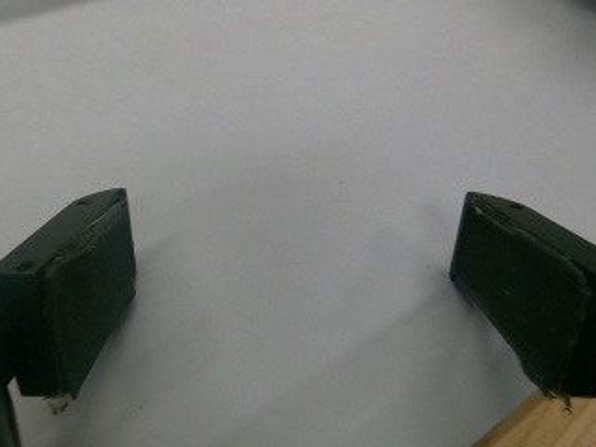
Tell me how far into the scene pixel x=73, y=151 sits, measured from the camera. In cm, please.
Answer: Around 12.2 cm.
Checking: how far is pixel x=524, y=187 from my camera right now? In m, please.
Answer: I'd say 0.128 m.
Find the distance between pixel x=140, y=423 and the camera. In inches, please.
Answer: The camera is 3.2 in from pixel x=140, y=423.
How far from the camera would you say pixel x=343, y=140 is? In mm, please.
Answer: The depth is 133 mm.
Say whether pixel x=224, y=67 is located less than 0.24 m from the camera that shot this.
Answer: yes
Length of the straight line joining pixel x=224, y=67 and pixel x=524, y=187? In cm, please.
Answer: Straight line: 11.0 cm.
